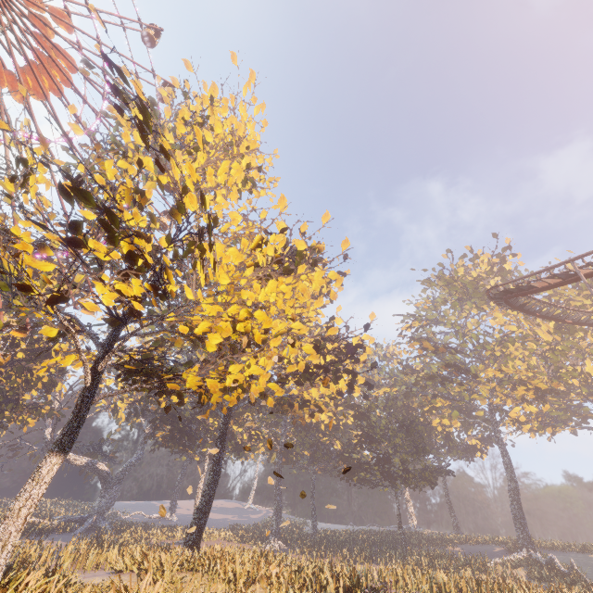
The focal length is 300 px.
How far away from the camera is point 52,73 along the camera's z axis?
847 inches

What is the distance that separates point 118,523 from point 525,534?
5460 cm

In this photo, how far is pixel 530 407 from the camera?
120 feet

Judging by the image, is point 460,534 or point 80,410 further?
point 460,534

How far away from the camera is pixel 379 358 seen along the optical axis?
2625 inches

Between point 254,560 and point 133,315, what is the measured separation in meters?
16.6

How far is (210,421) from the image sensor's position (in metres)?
44.7

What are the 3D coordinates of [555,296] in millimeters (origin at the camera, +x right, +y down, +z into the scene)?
(32044, 57, 36688)

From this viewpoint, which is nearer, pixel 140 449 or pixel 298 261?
pixel 298 261

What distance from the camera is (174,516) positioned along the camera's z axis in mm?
62156

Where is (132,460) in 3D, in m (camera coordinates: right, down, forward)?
(-26.63, 26.78, 48.28)

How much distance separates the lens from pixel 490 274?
46812 mm

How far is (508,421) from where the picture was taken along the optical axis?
139 feet

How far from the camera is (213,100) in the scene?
40.6ft

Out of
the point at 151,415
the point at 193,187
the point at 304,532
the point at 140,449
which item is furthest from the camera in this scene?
the point at 151,415

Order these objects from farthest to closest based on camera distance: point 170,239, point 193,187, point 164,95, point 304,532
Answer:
1. point 304,532
2. point 164,95
3. point 193,187
4. point 170,239

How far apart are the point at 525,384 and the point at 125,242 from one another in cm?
4318

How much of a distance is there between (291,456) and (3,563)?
44908mm

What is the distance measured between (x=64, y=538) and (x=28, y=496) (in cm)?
4026

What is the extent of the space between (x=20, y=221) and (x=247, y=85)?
1041 cm

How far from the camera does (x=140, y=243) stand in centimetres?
772

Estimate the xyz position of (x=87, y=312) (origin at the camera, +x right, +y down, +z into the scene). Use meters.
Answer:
(-17.82, 1.38, 25.28)

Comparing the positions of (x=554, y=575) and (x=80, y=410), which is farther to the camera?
(x=554, y=575)
